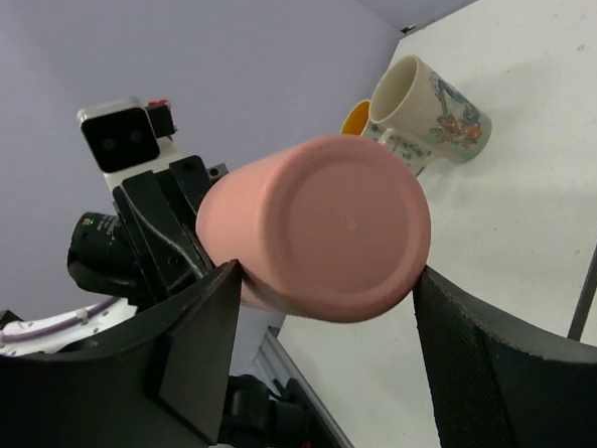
### how much further forward from the fingertips to the mug at (417,107)
Report lengths in cm.
30.0

### Sideways distance, fingertips to the mug at (417,107) in cm? Positive means right.
10.0

